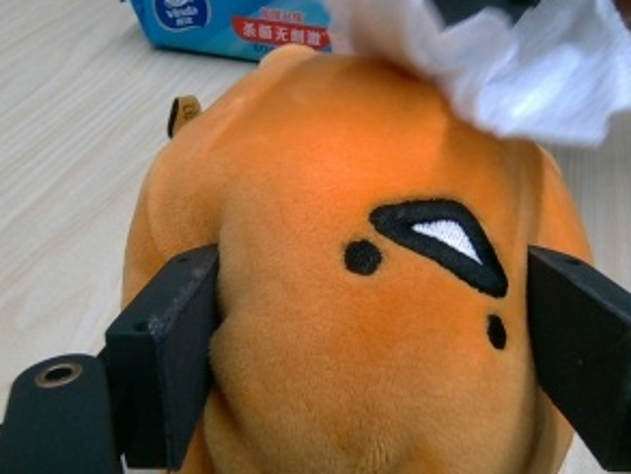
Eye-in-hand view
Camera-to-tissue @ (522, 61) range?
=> About 9.8 cm.
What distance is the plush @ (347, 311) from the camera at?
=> About 7.0 cm.
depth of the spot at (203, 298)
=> About 7.5 cm.
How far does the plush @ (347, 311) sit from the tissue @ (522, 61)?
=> About 6.8 cm.
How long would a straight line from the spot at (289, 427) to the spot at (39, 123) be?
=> About 25.6 cm.
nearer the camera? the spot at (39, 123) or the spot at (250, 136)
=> The spot at (250, 136).
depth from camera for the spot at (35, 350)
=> About 16.8 cm.
